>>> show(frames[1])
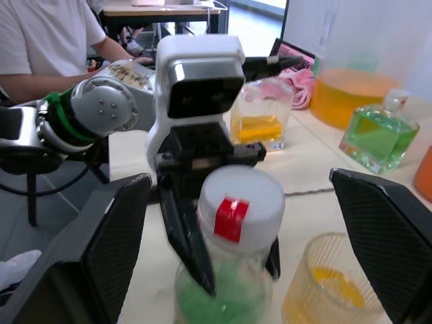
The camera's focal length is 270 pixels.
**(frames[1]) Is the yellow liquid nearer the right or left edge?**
right

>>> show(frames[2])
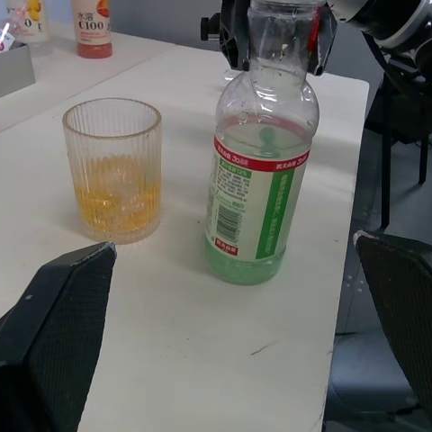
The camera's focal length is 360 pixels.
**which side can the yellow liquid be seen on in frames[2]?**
left

